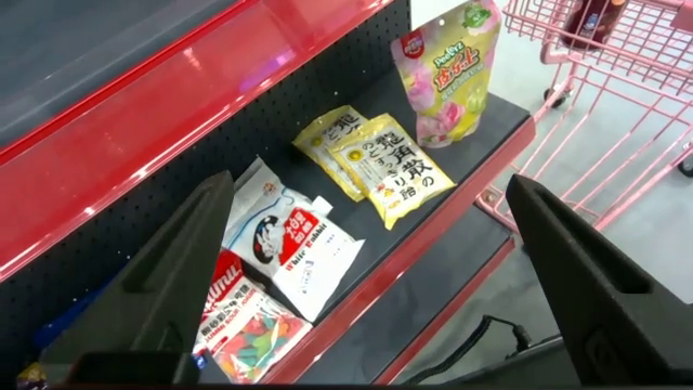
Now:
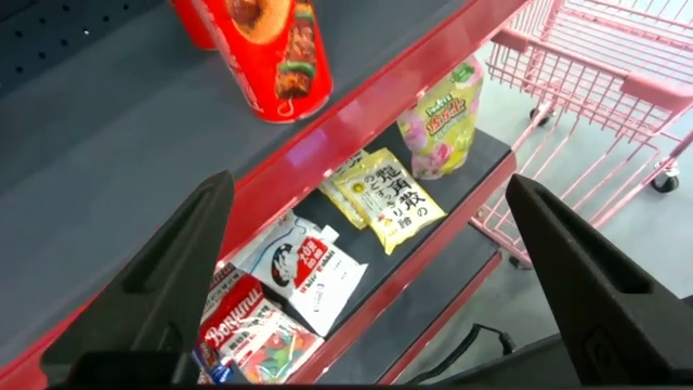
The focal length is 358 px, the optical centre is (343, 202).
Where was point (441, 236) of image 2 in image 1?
[449, 210]
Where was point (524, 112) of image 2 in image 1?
[537, 93]
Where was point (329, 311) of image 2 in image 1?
[319, 293]
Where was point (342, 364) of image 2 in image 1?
[333, 358]
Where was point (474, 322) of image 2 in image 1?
[485, 313]
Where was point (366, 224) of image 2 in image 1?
[364, 196]
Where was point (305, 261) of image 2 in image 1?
[293, 235]
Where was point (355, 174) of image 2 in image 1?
[352, 142]
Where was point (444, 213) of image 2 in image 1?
[453, 184]
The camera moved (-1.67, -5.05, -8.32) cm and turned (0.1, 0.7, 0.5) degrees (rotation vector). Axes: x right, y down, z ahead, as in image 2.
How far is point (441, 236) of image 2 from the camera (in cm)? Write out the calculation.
Match in image 1: (449, 210)
Lens distortion: small
Without the rotation = (449, 210) rotated by (-0.1, -0.7, -0.5) degrees = (444, 210)
Disparity in y = 210 − 236 = -26 px
Pixels from centre = 210 − 202 = 8 px
Depth = (focal length × move down − pixels from centre × move ahead) ÷ disparity = (358 × (-5.05) − 8 × (-8.32)) ÷ (-26) = (-1807.9 − (-66.56)) ÷ (-26) = -1741.34 ÷ (-26) = 67.0 cm
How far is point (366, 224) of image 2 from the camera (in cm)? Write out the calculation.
Match in image 1: (364, 196)
Lens distortion: small
Without the rotation = (364, 196) rotated by (-0.1, -0.7, -0.5) degrees = (360, 196)
Disparity in y = 196 − 224 = -28 px
Pixels from centre = 196 − 202 = -6 px
Depth = (focal length × move down − pixels from centre × move ahead) ÷ disparity = (358 × (-5.05) − (-6) × (-8.32)) ÷ (-28) = (-1807.9 − 49.92) ÷ (-28) = -1857.82 ÷ (-28) = 66.4 cm
